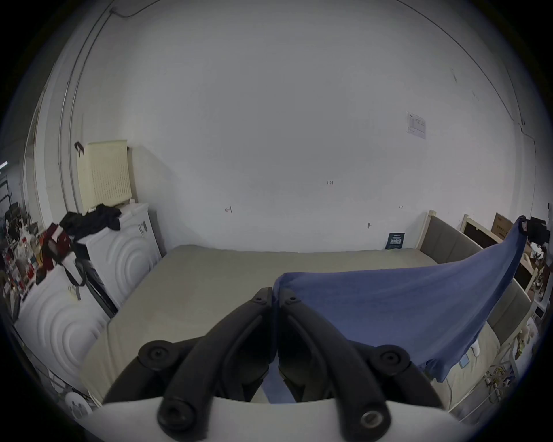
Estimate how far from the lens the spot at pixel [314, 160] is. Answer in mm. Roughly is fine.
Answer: 902 mm
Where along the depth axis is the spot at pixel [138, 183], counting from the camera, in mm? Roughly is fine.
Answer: 955 mm
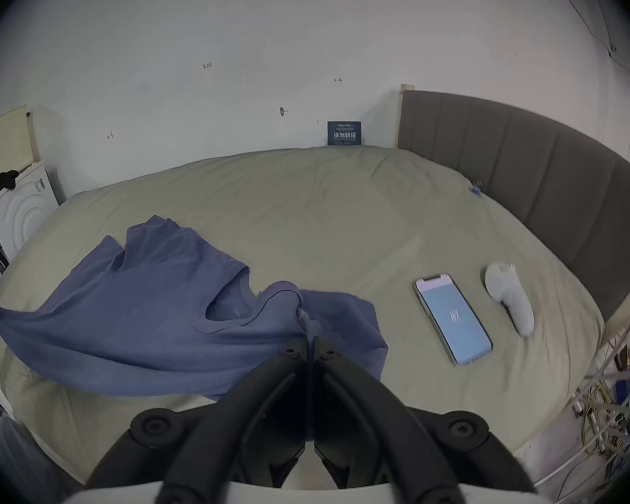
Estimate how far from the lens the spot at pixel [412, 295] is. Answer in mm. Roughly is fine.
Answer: 289 mm
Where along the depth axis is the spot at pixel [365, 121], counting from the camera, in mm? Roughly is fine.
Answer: 964 mm
